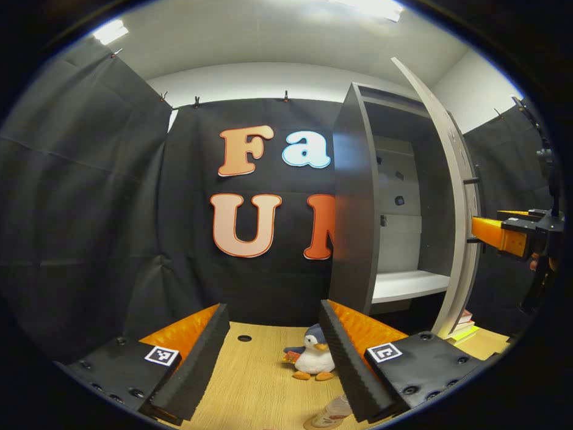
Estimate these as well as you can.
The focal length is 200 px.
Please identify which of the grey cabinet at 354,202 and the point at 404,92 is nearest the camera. the grey cabinet at 354,202
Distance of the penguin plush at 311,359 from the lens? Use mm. 399mm
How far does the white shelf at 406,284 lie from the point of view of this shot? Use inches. 17.2in
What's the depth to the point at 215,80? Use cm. 95.2cm
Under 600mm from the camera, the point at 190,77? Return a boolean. false
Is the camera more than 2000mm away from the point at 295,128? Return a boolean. false
